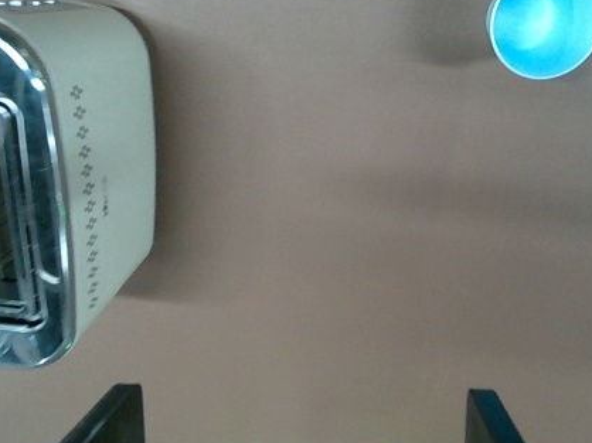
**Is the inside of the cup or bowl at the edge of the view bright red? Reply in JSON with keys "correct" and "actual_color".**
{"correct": false, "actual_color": "light blue"}

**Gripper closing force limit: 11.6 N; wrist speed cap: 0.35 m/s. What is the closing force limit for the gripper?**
11.6 N

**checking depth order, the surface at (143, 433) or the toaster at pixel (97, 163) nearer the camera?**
The surface at (143, 433)

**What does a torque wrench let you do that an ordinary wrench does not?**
It lets you tighten a bolt or nut to a chosen amount of torque.

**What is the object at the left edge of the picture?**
It is a toaster.

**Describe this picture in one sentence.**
A pale toaster with a shiny metal top and a round container with a blue inside sit on a plain beige-brown surface, with two dark gripper fingers showing at the bottom edge.

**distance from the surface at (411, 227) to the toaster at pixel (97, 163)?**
Approximately 285 mm

